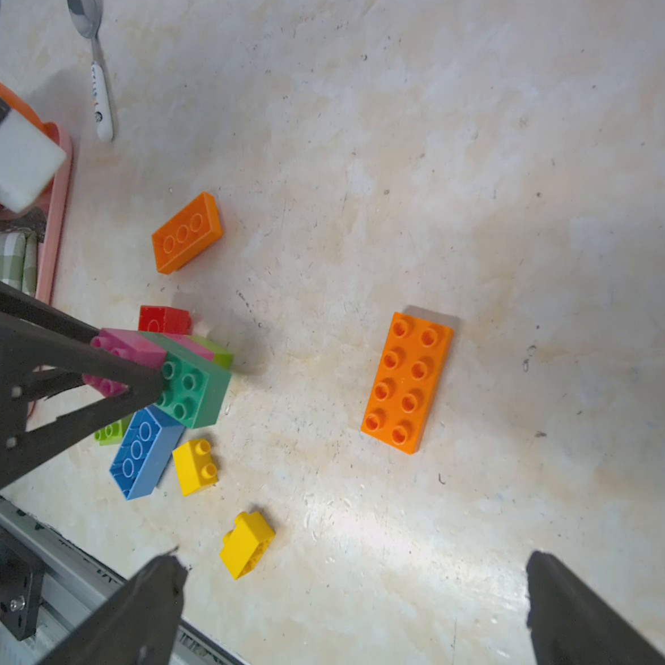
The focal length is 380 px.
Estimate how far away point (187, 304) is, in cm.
29.5
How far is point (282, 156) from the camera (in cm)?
25.8
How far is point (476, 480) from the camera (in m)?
0.185
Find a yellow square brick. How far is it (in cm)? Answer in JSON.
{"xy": [247, 541], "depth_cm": 23.2}
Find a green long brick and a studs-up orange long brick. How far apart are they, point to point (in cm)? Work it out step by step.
Green long brick: pixel (198, 383), depth ≈ 20.1 cm
Studs-up orange long brick: pixel (417, 345), depth ≈ 19.3 cm
Gap across the image ≈ 11.5 cm
Depth gap = 20.1 − 19.3 = 0.8 cm
Total distance = √(gap across the image² + depth gap²) = √(11.5² + 0.8²) = 11.5 cm
